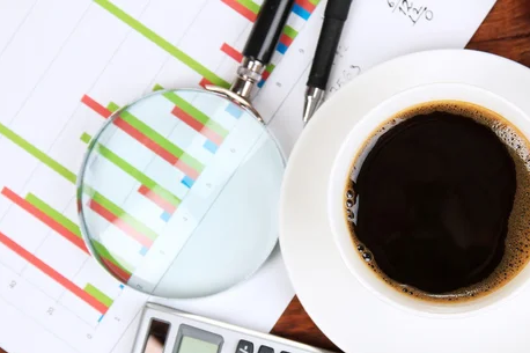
Prompt: Distance of the magnifier lens at (x=181, y=195) from the lens? No need to be exact.
Response: 0.43 m

Prompt: Let me check the distance from the white saucer at (x=481, y=330) to the magnifier lens at (x=181, y=195). No need to be exact.
Response: 0.15 m

Prompt: the depth at the white saucer at (x=481, y=330)? No need to be exact.
Response: 0.40 m

Prompt: How far is the point at (x=37, y=204) from me, looking through this camera? No need to be exact.
Response: 0.44 m

